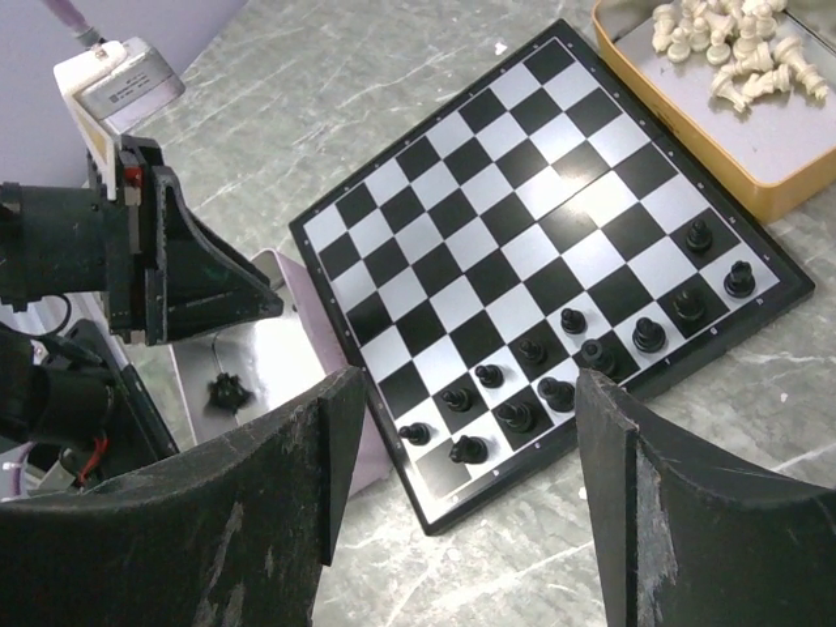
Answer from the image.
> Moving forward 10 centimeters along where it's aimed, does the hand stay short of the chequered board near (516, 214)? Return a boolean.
true
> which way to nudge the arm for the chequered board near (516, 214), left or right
right
